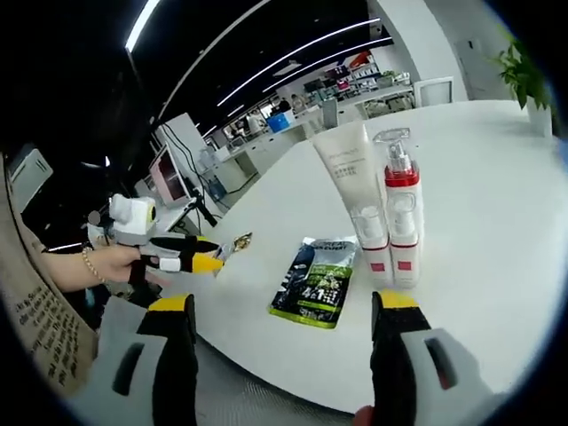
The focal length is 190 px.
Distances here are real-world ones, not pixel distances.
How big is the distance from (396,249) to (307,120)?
2738 millimetres

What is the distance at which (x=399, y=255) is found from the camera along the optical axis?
0.498ft

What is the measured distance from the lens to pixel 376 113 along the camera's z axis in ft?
10.826

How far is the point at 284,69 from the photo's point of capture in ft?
13.739

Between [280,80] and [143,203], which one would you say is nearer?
[143,203]

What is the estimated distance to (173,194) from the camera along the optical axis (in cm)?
70.1

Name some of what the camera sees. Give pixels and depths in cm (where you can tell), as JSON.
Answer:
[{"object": "bracelet", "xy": [90, 264]}, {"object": "cream tube", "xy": [342, 159], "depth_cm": 18.0}, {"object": "pouch", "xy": [318, 282], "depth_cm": 25.8}, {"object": "red collar", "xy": [402, 177], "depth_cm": 15.0}]

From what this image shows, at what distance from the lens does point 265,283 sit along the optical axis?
0.317 m

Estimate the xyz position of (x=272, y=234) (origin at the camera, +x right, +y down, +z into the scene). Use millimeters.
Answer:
(-22, 52, 439)

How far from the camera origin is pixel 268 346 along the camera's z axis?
0.207 metres

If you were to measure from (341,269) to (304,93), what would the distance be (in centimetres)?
579.0

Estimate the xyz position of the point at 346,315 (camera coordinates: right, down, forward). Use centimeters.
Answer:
(8.0, 12.7, 19.6)

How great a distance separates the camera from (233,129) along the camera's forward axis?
5.144 meters

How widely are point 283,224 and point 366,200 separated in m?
0.279

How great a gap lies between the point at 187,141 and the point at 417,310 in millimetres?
4700

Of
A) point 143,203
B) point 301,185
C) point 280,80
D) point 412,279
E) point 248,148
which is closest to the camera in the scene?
point 412,279

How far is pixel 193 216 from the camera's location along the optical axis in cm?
199.4

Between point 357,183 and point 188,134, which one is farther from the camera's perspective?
point 188,134
